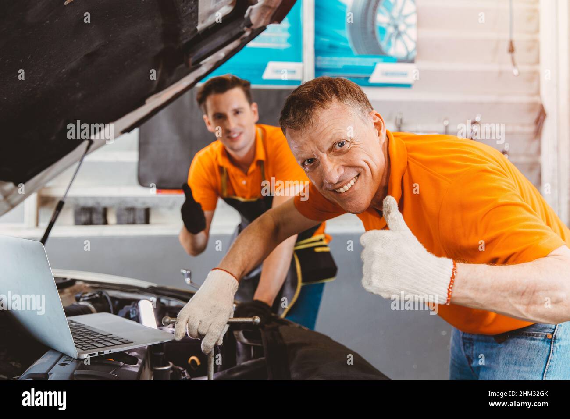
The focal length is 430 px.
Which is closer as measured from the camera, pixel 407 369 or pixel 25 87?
pixel 25 87

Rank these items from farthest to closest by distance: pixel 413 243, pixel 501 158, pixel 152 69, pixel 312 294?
pixel 312 294
pixel 152 69
pixel 501 158
pixel 413 243

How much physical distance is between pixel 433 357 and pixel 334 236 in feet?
2.65

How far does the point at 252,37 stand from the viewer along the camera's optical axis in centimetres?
143

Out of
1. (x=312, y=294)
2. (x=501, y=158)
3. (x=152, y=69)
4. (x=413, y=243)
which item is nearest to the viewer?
(x=413, y=243)

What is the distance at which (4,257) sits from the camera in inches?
33.4

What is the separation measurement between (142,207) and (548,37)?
217 cm

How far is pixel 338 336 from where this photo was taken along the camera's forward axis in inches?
85.6

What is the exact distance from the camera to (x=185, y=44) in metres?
1.25

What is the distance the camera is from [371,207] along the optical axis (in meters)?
1.10

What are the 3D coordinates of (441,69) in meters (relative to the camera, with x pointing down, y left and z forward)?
(-0.71, -0.79, 2.18)

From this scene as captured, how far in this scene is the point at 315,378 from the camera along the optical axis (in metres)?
0.89

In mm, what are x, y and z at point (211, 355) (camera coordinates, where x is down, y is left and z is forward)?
(307, 153, 907)

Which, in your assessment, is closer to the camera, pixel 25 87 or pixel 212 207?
pixel 25 87

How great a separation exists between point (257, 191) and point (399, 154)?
1.00 metres

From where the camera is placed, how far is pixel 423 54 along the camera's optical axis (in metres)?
2.16

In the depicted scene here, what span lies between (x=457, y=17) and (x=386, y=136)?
1.50 meters

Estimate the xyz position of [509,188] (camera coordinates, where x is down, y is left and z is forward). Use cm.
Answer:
(-4, -41, 79)

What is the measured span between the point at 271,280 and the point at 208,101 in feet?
2.80

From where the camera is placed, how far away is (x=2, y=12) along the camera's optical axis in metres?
0.79

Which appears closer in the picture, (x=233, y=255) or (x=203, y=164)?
(x=233, y=255)

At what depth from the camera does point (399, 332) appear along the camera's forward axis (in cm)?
220

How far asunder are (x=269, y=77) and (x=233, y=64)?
18cm
